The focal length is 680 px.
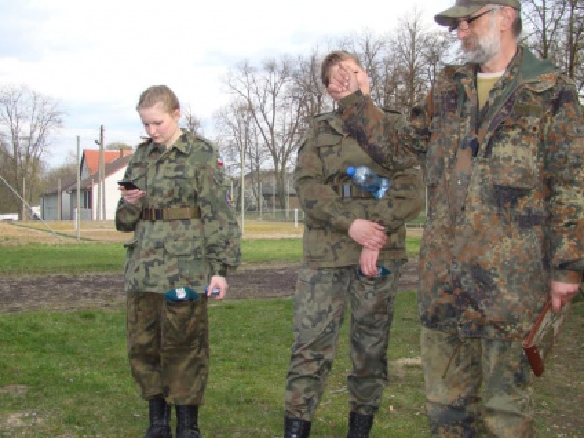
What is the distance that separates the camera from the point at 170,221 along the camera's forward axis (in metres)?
3.73

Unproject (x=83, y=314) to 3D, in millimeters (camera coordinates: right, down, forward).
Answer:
(-2388, 1094, 7860)

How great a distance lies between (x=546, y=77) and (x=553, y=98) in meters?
0.09

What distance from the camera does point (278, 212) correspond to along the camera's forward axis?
57.4 meters

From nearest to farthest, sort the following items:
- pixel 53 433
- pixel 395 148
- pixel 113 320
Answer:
pixel 395 148, pixel 53 433, pixel 113 320

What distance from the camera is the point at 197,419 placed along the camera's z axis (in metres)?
4.05

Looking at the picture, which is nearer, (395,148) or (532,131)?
(532,131)

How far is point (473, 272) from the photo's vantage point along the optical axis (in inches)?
110

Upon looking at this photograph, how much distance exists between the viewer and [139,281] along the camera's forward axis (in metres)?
3.66

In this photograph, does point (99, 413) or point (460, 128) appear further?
point (99, 413)

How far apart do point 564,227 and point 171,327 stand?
2.04 m

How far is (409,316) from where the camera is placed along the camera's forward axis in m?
8.17

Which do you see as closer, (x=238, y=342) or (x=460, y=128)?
(x=460, y=128)

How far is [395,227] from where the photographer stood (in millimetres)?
3568

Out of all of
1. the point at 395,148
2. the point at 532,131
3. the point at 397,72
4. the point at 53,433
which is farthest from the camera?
the point at 397,72

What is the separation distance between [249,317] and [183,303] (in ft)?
15.0

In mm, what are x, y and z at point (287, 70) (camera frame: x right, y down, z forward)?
(-464, -14408, 65890)

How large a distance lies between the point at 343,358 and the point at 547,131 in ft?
12.0

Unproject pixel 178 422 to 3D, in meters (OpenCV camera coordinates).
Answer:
(-0.62, 1.10, 3.73)

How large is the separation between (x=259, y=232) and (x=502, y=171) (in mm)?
28936

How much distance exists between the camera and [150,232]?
373cm

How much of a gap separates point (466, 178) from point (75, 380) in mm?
3579

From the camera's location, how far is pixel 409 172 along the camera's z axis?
3620 millimetres
